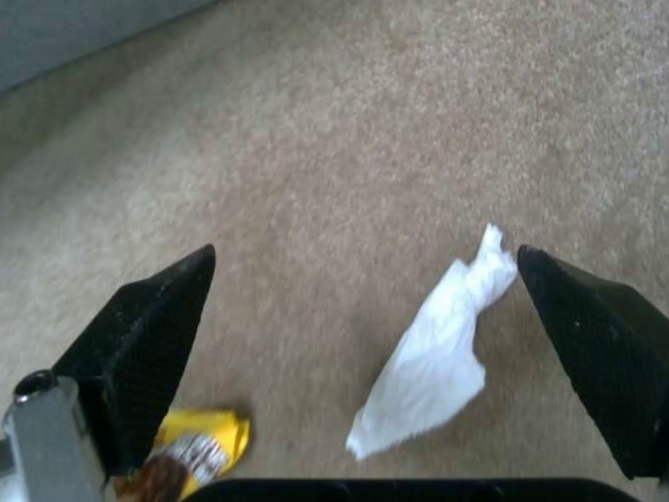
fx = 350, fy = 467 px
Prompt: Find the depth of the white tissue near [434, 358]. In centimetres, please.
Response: 20 centimetres.

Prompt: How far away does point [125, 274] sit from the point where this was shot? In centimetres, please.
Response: 30 centimetres.

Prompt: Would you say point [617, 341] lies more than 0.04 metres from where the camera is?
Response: Yes.

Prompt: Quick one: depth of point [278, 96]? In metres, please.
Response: 0.27 metres.

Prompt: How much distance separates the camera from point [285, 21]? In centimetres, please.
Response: 28 centimetres.

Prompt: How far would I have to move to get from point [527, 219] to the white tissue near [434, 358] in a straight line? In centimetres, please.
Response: 9 centimetres.

